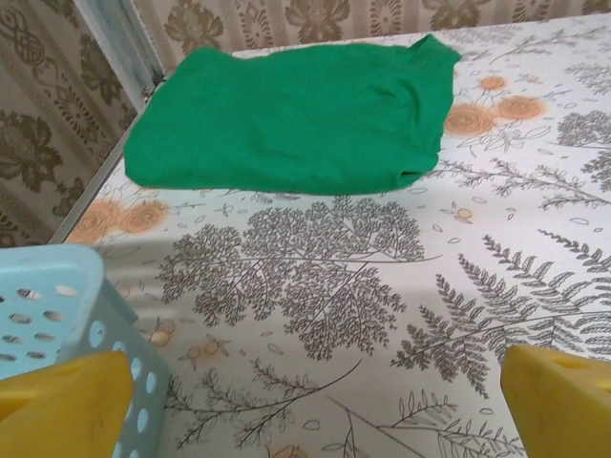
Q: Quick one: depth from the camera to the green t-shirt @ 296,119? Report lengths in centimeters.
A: Looks like 24.2 centimeters.
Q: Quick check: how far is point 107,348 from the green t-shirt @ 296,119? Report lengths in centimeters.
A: That's roughly 17.3 centimeters.
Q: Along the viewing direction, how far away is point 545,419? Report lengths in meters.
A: About 0.077 meters from the camera.
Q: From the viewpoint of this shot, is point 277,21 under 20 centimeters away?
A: No
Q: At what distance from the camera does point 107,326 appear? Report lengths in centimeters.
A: The camera is 12.2 centimeters from point 107,326.
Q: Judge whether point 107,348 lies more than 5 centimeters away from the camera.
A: Yes
